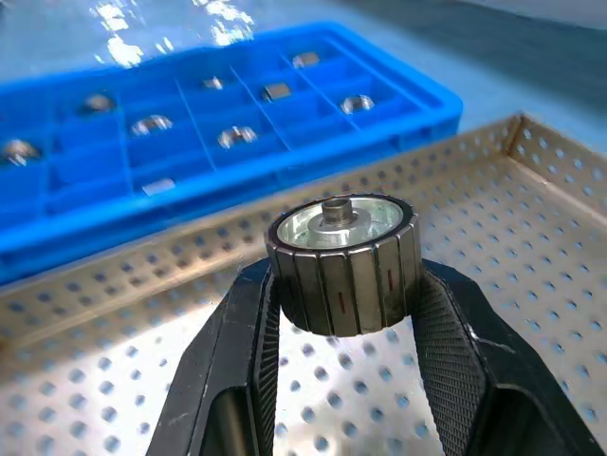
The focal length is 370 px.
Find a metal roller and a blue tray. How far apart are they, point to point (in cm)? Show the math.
Metal roller: pixel (344, 254), depth: about 7.5 cm
Blue tray: pixel (79, 201), depth: about 25.4 cm
Difference in the image plane: about 16.4 cm
Depth difference = 25.4 - 7.5 = 17.9 cm
Distance = sqrt(difference in the image plane^2 + depth difference^2) = sqrt(16.4^2 + 17.9^2) = 24.3 cm
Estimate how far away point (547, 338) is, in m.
0.202
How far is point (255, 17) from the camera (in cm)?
59.5
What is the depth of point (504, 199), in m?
0.277
